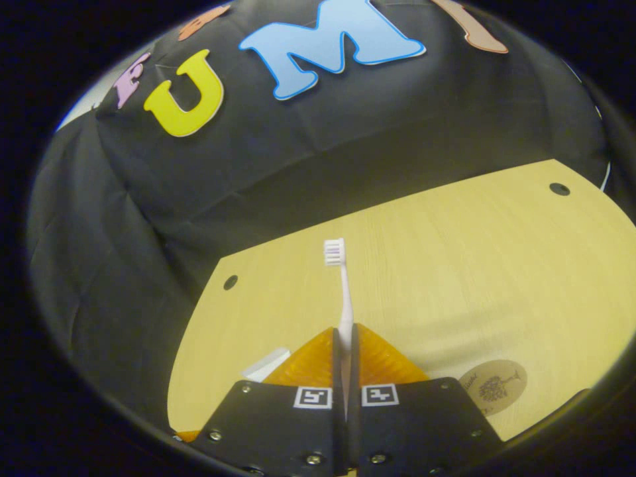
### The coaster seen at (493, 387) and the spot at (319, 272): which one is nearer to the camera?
coaster seen at (493, 387)

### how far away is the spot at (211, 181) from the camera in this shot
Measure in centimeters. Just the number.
59.5

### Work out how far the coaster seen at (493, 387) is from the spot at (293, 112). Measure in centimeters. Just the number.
62.2

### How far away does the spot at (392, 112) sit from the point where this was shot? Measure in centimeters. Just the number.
35.9

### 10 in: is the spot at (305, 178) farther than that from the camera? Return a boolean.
true

